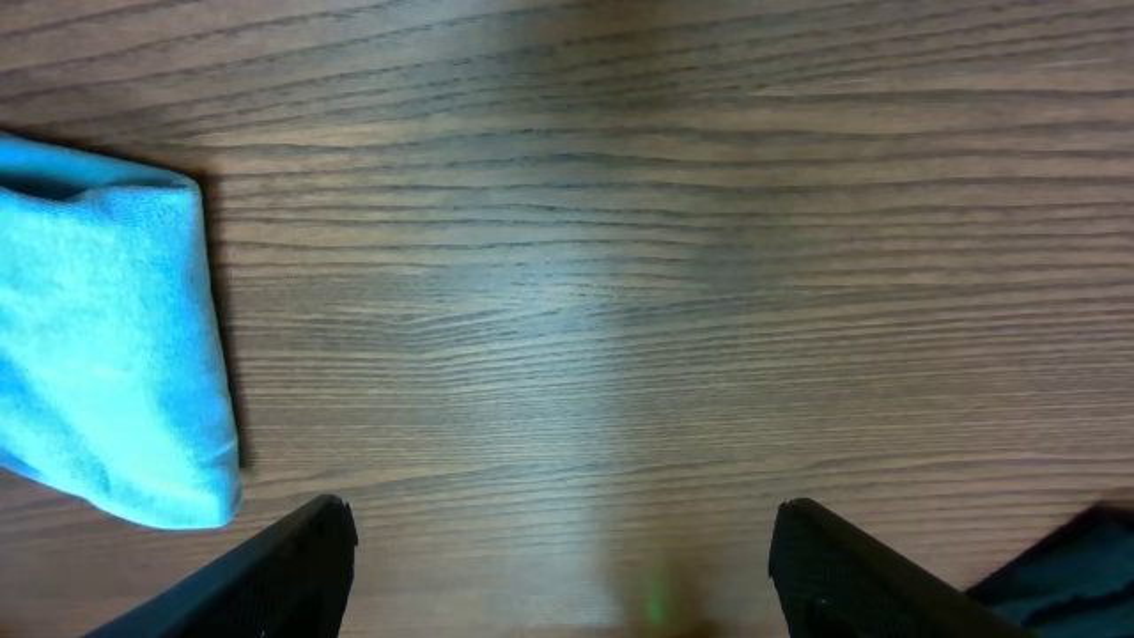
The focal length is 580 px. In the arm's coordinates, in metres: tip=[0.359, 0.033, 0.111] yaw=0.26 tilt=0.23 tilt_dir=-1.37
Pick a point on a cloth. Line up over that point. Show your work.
Cloth: pixel (116, 408)
Spot straight below the gripper: (569, 204)
Gap right in the picture ~ -0.162 m
Gap up in the picture ~ -0.068 m
Picture right, in the arm's axes = (cos(yaw), sin(yaw)) = (cos(0.26), sin(0.26)) = (0.966, 0.257)
Picture up, in the arm's axes = (-sin(yaw), cos(yaw)) = (-0.257, 0.966)
Move = gap right * picture right + gap up * picture up = -0.162 * (0.966, 0.257) + (-0.068) * (-0.257, 0.966) = (-0.139, -0.107) m
Goal = tip + move = (0.359, 0.033) + (-0.139, -0.107) = (0.220, -0.074) m
Distance to move = sqrt((-0.139)**2 + (-0.107)**2) = 0.175 m
Lined up before moving (within 0.02 m)? 0.175 >= 0.02, so no
